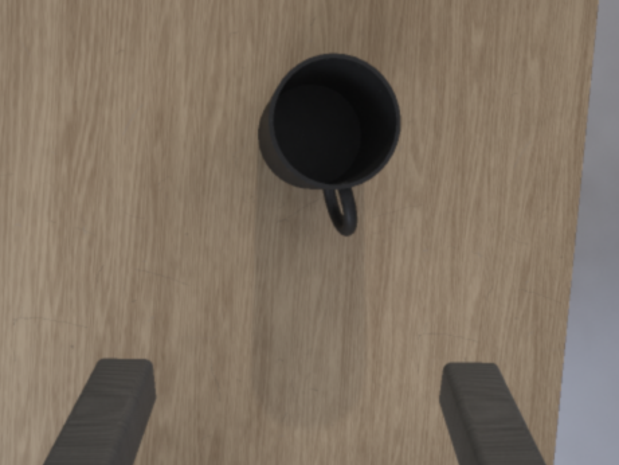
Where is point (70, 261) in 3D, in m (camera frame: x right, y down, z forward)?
(-0.187, 0.023, 0.457)

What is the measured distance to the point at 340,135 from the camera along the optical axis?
1.572 ft

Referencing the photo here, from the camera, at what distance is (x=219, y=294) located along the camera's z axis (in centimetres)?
47.8

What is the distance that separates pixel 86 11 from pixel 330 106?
0.665 ft

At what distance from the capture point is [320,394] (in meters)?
0.497

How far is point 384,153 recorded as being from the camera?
1.297 ft

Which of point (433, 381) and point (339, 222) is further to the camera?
point (433, 381)

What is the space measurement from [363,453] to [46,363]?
10.72 inches

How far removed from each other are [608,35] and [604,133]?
23.8 cm

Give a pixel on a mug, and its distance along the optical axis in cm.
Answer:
(330, 129), 47.8 cm

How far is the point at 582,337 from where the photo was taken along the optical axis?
1.472 meters

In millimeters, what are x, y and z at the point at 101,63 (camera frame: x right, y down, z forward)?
(-161, -131, 450)

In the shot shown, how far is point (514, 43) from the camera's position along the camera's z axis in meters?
0.501

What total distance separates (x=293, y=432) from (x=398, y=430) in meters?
0.092

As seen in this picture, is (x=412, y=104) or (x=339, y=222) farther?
(x=412, y=104)

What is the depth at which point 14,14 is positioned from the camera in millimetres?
438

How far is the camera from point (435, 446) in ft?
1.696
